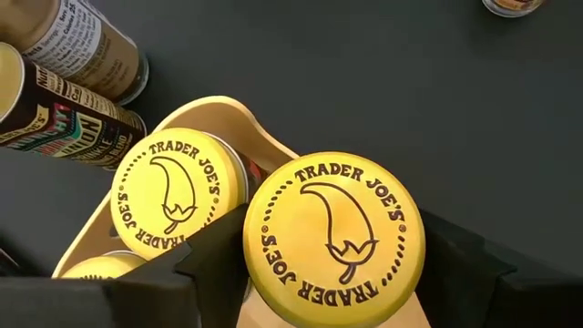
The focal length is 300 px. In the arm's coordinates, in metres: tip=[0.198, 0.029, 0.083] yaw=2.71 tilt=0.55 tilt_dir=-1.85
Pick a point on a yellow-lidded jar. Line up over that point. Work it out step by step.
Yellow-lidded jar: at (332, 239)
Going straight down, the gripper lands at: (321, 218)
Error right in the picture ≈ 0.003 m
Error up in the picture ≈ -0.005 m
Picture right, in the arm's axes = (cos(yaw), sin(yaw)) = (cos(2.71), sin(2.71)) = (-0.908, 0.418)
Picture up, in the arm's axes = (-sin(yaw), cos(yaw)) = (-0.418, -0.908)
Move = error right * picture right + error up * picture up = 0.003 * (-0.908, 0.418) + (-0.005) * (-0.418, -0.908) = (-0.001, 0.006) m
Target = tip + move = (0.198, 0.029) + (-0.001, 0.006) = (0.197, 0.035) m
Length of the move = sqrt((-0.001)^2 + 0.006^2) = 0.006 m
Lined up before the move (within 0.02 m)? 0.006 < 0.02, so yes
